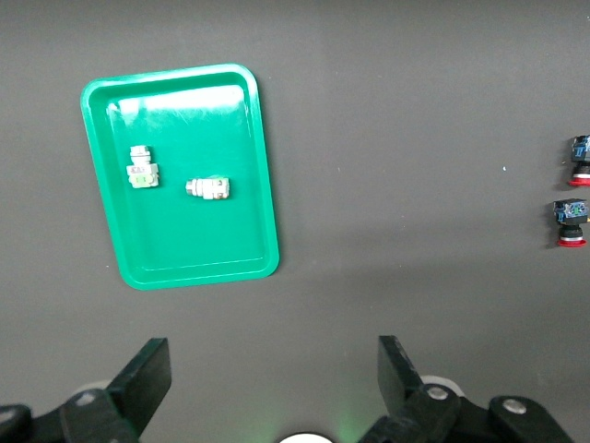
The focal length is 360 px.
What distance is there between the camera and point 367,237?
603 mm

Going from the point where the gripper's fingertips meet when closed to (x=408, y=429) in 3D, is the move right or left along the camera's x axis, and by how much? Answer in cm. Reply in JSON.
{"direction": "right", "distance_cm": 3.7}

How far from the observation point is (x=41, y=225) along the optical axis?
59.8 centimetres

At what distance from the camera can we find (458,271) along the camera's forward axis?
24.29 inches

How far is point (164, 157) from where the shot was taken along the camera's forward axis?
0.572 meters

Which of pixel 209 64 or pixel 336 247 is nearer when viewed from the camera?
pixel 209 64

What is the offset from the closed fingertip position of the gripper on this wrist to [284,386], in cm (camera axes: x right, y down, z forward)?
(-1.5, 24.0, 50.6)

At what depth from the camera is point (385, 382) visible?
0.138 meters

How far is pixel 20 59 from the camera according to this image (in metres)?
0.538

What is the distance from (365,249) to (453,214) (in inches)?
6.14

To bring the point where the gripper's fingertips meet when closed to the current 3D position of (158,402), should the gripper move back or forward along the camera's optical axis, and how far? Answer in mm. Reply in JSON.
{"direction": "back", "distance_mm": 25}

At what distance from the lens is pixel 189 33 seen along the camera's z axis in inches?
20.85

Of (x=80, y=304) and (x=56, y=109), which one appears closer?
(x=56, y=109)

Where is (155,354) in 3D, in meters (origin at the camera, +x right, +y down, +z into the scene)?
(-0.055, 0.049, 0.136)

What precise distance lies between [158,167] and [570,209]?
662mm

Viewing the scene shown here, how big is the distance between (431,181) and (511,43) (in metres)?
0.231

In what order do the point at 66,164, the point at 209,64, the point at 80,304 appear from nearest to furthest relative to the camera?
the point at 209,64 → the point at 66,164 → the point at 80,304

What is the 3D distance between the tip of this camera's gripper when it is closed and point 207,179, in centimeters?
42.7

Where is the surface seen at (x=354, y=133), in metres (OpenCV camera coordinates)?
(0.089, -0.145, 0.563)

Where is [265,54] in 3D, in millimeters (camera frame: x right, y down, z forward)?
(-48, -257, 537)

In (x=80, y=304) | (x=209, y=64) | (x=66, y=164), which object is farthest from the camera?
(x=80, y=304)

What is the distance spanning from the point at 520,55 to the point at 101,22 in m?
0.630

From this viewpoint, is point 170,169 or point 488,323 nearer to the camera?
point 170,169

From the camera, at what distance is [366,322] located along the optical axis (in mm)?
639

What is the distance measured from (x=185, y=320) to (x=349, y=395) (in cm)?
33.8

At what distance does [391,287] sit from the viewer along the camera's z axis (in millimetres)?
623

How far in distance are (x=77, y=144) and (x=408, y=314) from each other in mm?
625
